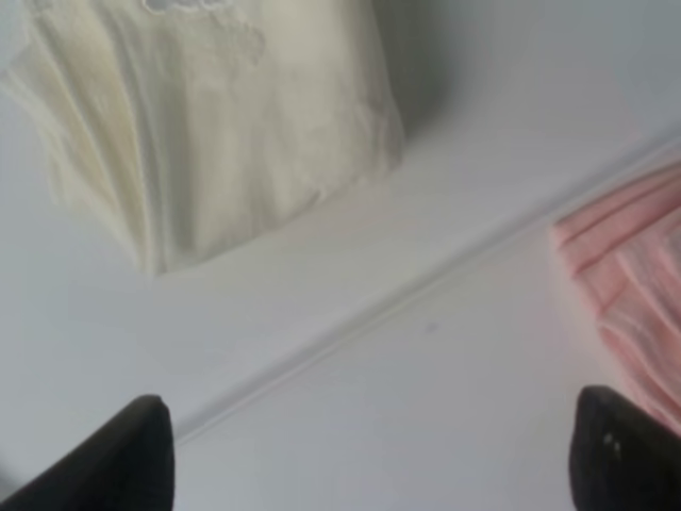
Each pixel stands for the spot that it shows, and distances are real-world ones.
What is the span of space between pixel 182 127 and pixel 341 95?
0.192 ft

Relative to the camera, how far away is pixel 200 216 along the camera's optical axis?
0.770 ft

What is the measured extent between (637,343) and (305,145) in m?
0.164

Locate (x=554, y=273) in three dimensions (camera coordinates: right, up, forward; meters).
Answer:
(0.091, -0.008, 0.273)

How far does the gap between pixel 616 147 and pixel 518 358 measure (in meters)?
0.096

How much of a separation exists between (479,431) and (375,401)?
0.153 ft

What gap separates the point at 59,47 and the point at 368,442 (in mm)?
208

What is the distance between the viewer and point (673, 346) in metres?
0.278

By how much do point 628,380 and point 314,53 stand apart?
0.188m

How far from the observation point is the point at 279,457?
0.283 meters

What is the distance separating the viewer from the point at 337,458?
0.282 metres

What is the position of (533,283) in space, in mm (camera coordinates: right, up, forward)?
(82, -13, 274)

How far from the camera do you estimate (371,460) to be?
0.282 metres

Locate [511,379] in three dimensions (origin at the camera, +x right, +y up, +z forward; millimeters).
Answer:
(74, -54, 278)

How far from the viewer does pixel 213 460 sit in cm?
28.4

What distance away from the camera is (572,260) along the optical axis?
0.272 metres

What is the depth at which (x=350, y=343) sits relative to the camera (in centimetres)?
27.9

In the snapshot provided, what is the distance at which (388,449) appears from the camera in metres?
0.281
